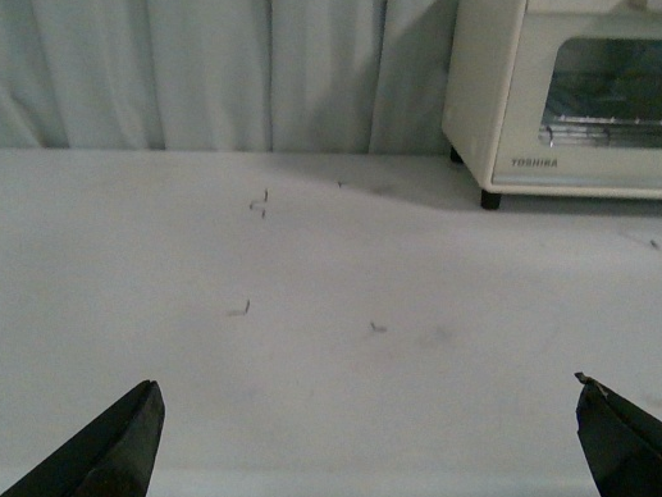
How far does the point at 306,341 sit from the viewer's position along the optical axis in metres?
0.352

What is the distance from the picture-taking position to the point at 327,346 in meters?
0.347

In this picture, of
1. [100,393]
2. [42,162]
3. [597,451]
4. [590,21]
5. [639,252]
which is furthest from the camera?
[42,162]

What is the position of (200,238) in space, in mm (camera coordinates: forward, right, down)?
(488, -125, -9)

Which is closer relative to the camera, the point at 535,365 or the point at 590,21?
the point at 535,365

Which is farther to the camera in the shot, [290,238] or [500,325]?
[290,238]

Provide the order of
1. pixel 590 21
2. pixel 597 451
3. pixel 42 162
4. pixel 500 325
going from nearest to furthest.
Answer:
1. pixel 597 451
2. pixel 500 325
3. pixel 590 21
4. pixel 42 162

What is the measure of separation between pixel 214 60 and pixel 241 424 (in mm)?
464

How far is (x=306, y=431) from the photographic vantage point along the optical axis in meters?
0.282

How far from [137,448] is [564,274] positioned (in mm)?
429

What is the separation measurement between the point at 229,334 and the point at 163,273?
0.351 feet

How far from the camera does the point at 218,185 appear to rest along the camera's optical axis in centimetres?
60.6

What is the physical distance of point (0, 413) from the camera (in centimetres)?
28.2

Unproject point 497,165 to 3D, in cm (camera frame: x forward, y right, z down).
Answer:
(49.7, 15.8, -7.8)

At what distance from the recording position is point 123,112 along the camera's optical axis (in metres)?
0.631

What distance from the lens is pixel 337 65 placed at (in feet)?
2.030

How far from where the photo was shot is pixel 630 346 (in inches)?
14.30

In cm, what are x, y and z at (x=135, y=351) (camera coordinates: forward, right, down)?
(33.6, -13.2, 6.9)

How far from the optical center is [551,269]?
451mm

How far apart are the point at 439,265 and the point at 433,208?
128 millimetres

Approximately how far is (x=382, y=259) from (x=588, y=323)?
0.172 m

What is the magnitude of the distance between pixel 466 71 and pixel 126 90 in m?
0.398

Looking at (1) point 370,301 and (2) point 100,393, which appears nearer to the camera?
(2) point 100,393
